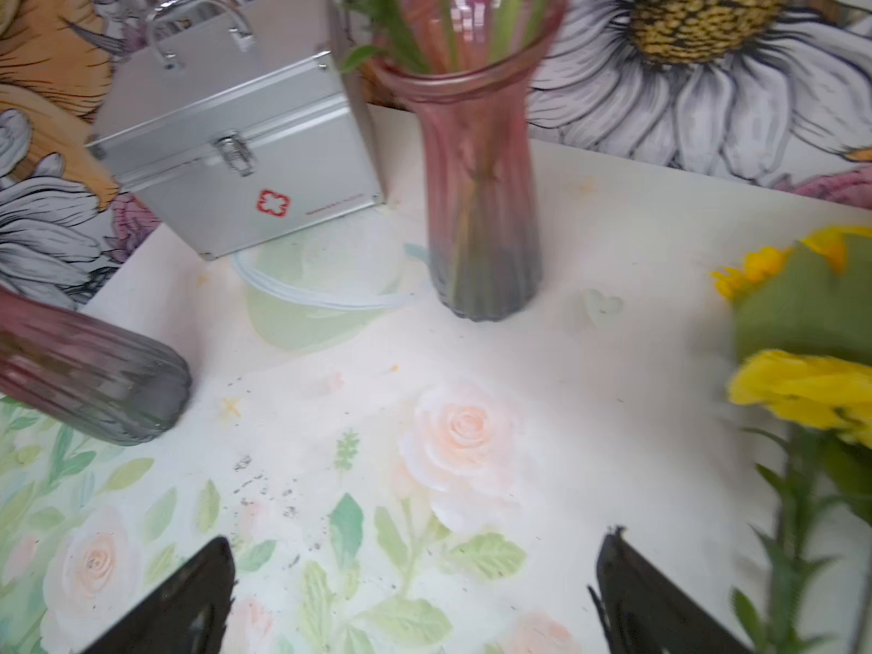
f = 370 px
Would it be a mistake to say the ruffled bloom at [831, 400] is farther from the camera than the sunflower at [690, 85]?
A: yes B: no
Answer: A: yes
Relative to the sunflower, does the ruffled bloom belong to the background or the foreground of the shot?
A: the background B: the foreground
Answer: B: the foreground
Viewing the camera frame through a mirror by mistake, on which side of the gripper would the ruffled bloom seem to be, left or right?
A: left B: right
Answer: A: left
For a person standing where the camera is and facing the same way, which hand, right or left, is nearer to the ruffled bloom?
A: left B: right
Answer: B: right
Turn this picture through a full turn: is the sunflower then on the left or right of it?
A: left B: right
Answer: B: right
